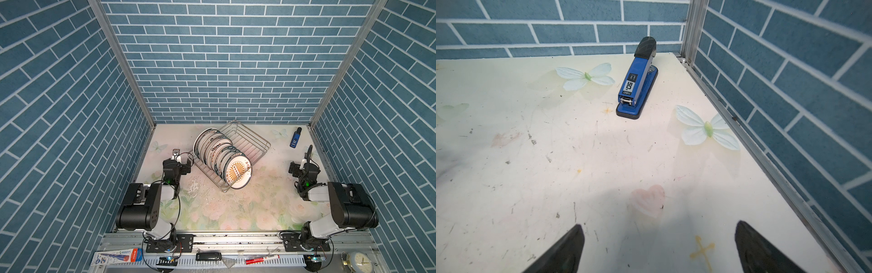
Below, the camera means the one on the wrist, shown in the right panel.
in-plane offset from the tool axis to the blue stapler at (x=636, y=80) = Left by 3 centimetres and up by 6 centimetres.
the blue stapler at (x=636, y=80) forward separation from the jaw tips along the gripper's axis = 19 centimetres.
